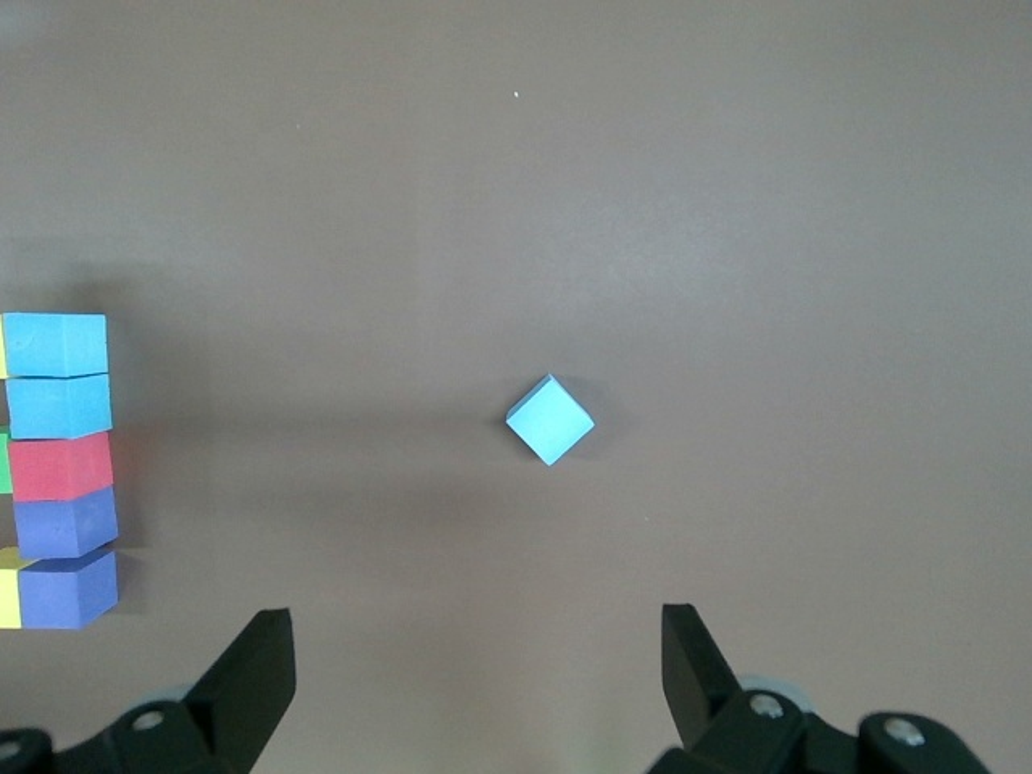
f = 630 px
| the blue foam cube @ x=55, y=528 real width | 2.2 inches |
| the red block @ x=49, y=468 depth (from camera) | 23.9 inches |
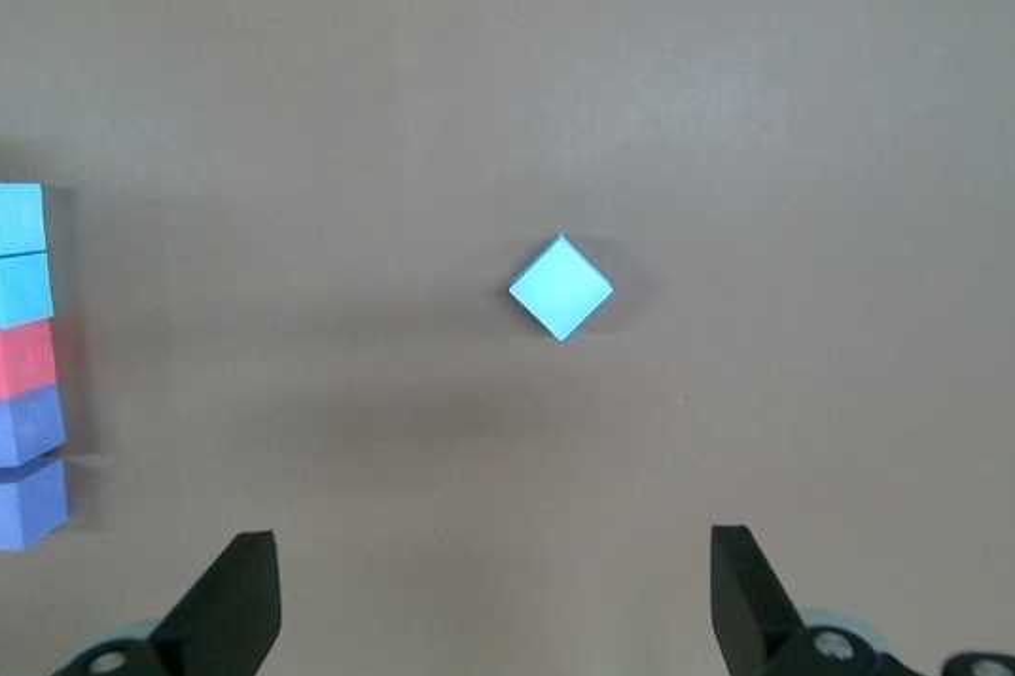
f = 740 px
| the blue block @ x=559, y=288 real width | 2.5 inches |
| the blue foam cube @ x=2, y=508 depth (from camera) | 24.5 inches |
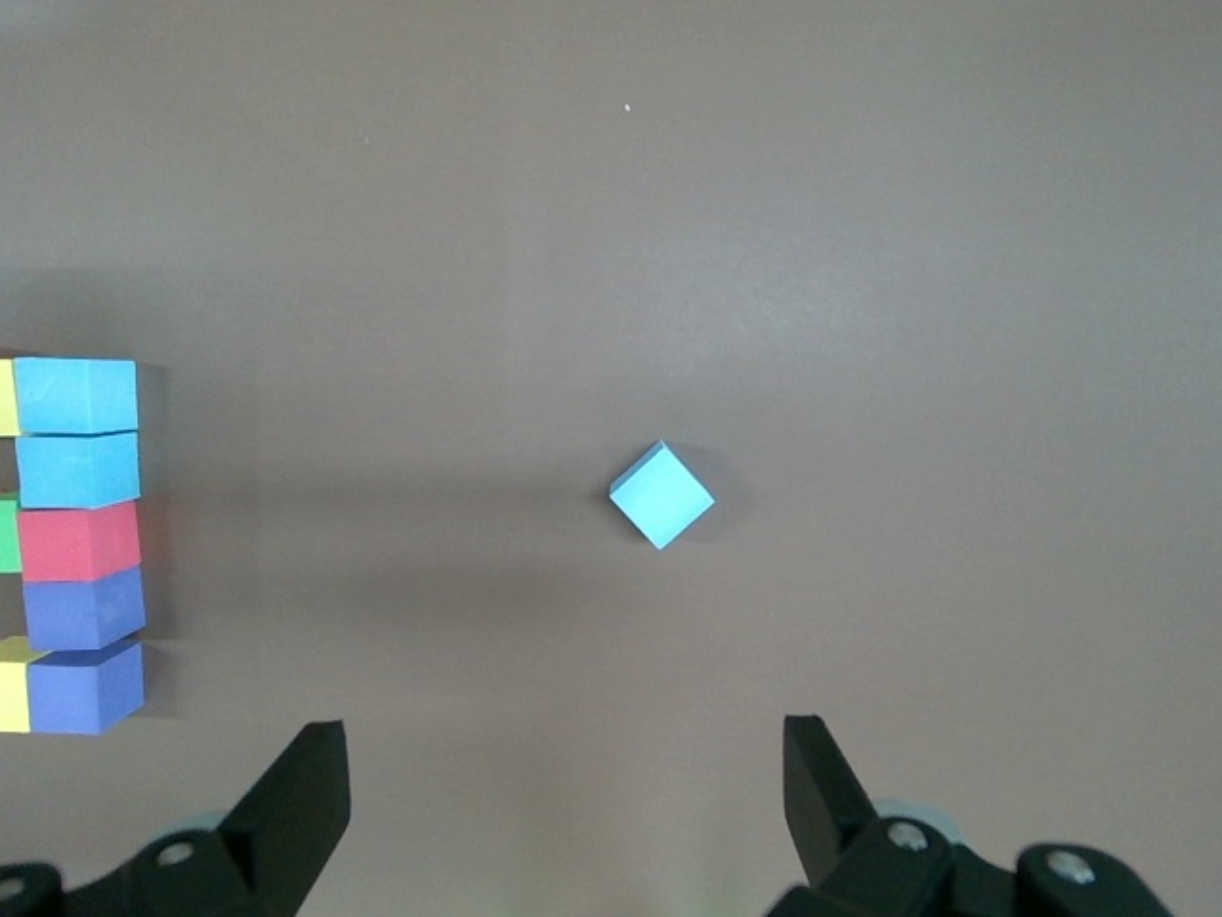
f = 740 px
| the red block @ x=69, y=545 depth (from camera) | 23.9 inches |
